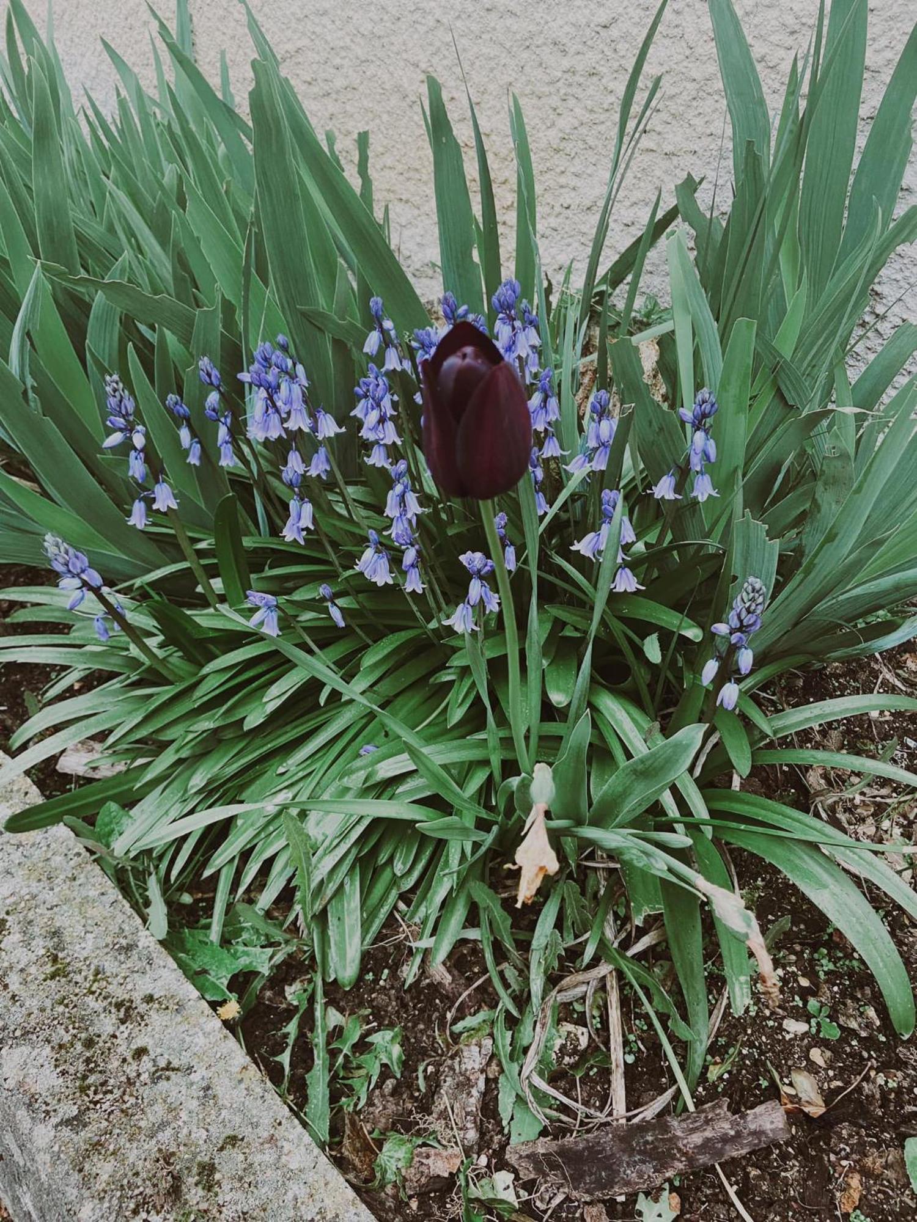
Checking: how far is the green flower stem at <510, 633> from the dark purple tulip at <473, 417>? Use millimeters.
167 millimeters
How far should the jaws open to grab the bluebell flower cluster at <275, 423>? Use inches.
2.6 inches
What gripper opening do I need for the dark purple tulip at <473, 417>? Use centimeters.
3.8 centimeters
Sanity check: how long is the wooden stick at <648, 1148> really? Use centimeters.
14.6 centimeters
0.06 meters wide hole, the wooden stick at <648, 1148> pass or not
Yes
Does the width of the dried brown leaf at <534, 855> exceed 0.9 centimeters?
Yes
